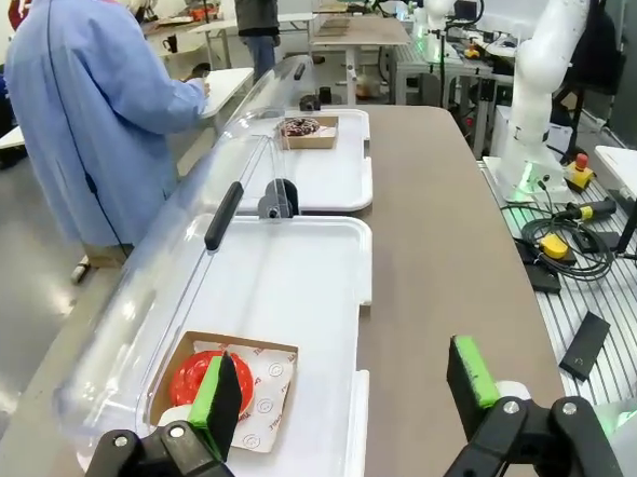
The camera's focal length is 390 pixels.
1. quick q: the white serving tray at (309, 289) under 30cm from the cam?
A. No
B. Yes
A
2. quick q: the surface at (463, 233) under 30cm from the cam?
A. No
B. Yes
A
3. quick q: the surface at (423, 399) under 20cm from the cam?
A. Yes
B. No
B
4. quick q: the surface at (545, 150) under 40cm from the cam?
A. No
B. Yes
A
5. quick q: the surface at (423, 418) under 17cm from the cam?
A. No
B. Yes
A
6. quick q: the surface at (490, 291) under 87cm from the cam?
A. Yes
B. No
A
